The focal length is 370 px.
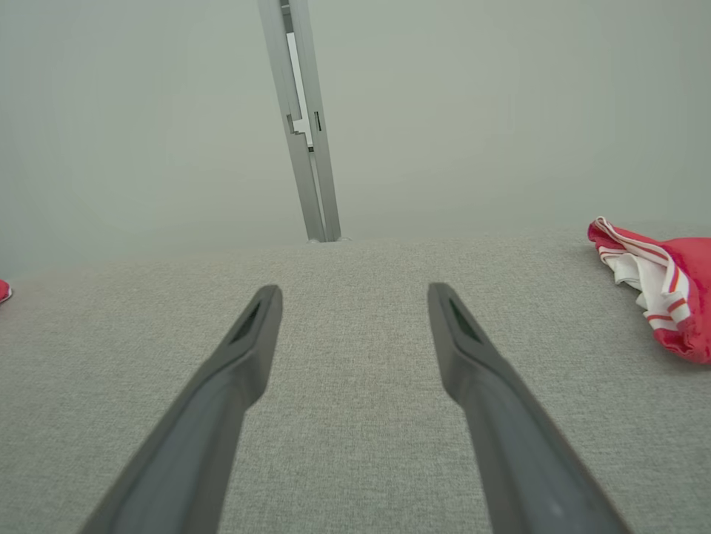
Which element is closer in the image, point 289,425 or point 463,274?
point 289,425

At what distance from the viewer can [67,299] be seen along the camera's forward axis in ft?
1.401

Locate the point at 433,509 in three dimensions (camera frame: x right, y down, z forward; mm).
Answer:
(40, 123, 185)

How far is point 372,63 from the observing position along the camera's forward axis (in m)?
0.636

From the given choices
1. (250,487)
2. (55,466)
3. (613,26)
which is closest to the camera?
(250,487)

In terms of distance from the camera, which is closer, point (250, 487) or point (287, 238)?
point (250, 487)

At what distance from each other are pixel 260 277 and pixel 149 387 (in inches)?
6.44

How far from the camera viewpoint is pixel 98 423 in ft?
0.831

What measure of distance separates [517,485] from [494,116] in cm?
70.7

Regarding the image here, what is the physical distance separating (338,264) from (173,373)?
200 mm

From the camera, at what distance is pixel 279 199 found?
0.774m

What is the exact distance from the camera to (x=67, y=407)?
0.883 ft

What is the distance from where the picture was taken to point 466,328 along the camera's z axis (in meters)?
0.093

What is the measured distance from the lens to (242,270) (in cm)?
43.4

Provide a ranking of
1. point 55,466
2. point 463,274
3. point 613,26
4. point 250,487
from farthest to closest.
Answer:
point 613,26, point 463,274, point 55,466, point 250,487

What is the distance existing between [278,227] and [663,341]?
689 mm

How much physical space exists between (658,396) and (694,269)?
11.6 cm

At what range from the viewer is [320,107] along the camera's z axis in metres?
0.679

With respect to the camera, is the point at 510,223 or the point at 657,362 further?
the point at 510,223

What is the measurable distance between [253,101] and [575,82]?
1.862 ft

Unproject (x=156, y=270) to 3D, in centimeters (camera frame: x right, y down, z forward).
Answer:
(-26.2, 0.5, 47.0)

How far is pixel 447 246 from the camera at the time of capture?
430 mm

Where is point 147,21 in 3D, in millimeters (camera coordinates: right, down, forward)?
(-377, -445, 632)
